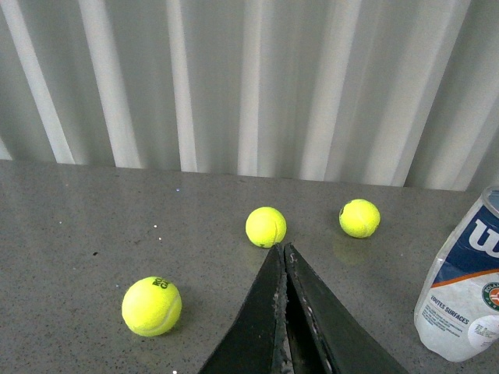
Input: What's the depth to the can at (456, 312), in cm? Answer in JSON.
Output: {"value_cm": 33.7}
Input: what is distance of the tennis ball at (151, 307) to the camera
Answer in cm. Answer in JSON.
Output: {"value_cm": 34.8}
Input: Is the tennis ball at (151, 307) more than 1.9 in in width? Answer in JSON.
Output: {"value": true}
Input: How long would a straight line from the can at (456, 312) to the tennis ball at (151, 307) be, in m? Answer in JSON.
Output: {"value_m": 0.336}
